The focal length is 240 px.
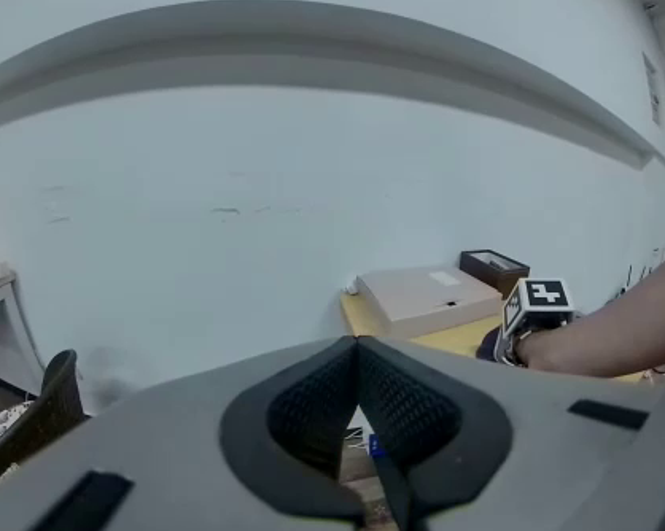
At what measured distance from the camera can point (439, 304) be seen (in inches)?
20.33

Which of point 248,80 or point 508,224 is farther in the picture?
point 508,224

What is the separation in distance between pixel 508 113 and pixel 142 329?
145.0 cm

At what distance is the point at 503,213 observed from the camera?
0.734 meters

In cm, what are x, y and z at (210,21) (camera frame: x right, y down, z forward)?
(-31.7, -57.2, 37.2)

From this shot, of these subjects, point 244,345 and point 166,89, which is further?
point 244,345

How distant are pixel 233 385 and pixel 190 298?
28.20 inches

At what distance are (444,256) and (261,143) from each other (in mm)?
660

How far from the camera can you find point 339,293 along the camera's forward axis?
73.3cm

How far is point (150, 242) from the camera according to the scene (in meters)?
0.609

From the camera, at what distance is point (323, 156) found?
0.598 metres

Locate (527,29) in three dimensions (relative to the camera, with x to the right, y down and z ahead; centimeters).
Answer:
(59.9, -70.8, 37.7)

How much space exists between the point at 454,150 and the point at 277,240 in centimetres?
60.6

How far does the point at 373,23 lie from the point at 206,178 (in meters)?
0.587

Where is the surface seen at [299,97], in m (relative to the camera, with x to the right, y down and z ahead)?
(-0.094, -0.438, 0.537)

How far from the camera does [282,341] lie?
76.1 centimetres

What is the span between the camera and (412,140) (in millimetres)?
611

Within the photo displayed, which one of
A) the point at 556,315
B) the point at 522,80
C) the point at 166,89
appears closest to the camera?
the point at 556,315

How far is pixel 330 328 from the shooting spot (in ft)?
2.523

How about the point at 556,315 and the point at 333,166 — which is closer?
the point at 556,315

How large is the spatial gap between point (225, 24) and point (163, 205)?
1.660 feet

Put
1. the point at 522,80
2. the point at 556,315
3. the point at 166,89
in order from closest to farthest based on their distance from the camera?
1. the point at 556,315
2. the point at 166,89
3. the point at 522,80

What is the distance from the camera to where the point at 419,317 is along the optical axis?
0.490 m
